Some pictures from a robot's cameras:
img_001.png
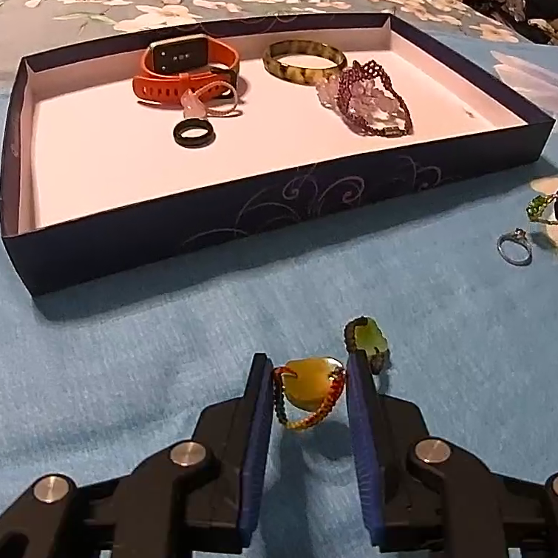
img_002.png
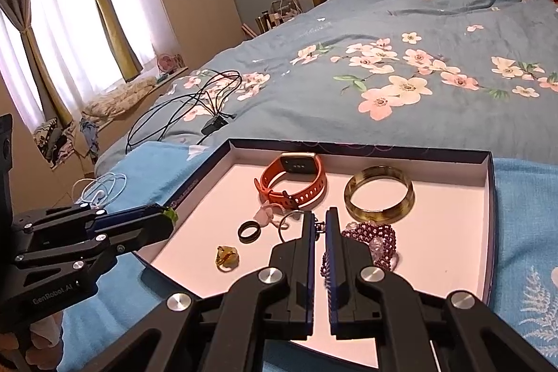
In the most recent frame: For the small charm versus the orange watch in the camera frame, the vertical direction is down.
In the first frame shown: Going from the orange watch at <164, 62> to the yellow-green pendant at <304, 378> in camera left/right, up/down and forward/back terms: 9.6 cm right, 16.3 cm down and 15.9 cm back.
